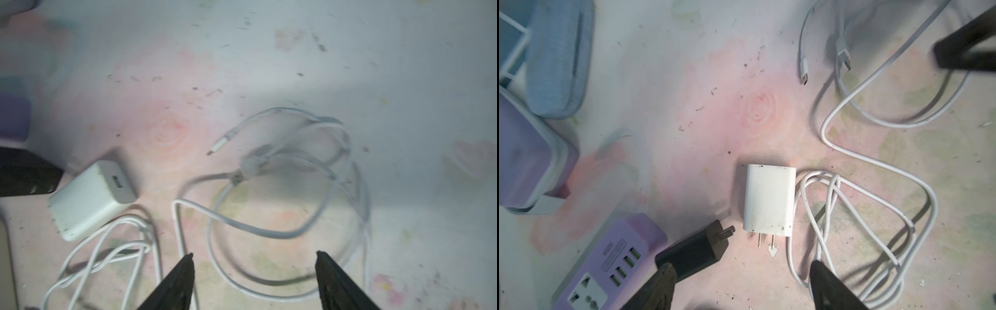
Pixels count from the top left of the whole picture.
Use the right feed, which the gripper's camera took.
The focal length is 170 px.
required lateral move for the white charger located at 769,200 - Right.
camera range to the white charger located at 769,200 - 158 mm.
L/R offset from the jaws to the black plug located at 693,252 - Left 41 mm.
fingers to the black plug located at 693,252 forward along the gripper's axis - 37 mm.
